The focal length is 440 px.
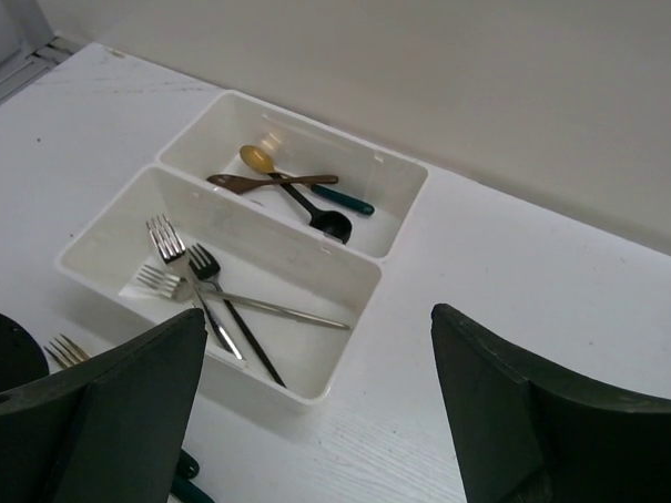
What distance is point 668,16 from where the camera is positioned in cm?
37.6

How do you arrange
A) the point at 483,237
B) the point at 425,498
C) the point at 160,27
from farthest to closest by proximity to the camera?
the point at 160,27 > the point at 483,237 > the point at 425,498

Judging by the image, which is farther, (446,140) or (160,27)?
(160,27)

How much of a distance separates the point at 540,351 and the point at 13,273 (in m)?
0.574

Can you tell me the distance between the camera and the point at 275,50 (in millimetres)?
575

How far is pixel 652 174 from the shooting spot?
487 mm

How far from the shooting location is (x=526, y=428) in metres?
0.076

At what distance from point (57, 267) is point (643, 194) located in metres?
0.622

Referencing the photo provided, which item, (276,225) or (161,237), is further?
(161,237)

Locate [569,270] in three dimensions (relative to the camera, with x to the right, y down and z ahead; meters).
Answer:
(0.280, 0.023, 0.522)

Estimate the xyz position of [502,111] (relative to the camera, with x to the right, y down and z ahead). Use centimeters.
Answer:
(19.3, -16.2, 50.6)

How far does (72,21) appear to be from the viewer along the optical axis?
702 mm

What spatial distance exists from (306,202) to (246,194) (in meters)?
0.081

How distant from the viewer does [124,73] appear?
673mm

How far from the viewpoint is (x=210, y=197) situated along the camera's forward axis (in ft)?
1.432

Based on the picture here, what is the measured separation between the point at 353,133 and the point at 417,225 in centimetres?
17.9

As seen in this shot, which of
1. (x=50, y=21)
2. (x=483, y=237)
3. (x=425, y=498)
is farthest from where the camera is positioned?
(x=50, y=21)

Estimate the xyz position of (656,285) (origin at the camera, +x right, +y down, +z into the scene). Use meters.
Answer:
(0.384, 0.040, 0.519)

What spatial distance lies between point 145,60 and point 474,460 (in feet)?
2.509

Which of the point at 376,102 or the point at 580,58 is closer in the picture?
the point at 580,58

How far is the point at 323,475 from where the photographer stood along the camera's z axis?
381 mm

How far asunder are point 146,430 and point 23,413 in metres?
0.042

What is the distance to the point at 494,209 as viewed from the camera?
0.568 meters
